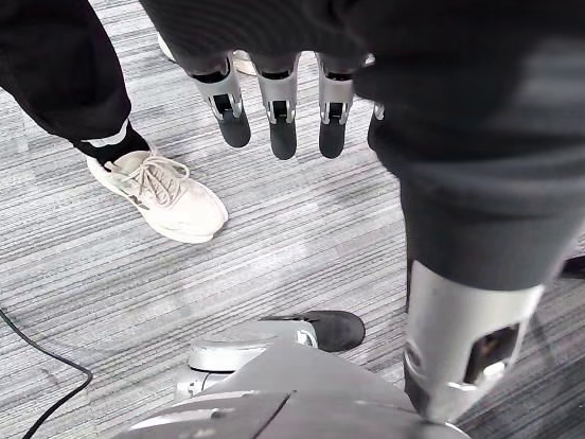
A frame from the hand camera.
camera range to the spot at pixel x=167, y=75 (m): 0.694
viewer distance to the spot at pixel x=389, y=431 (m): 0.124
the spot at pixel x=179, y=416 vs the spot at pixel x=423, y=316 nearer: spot at pixel x=423, y=316
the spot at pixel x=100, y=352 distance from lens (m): 0.538
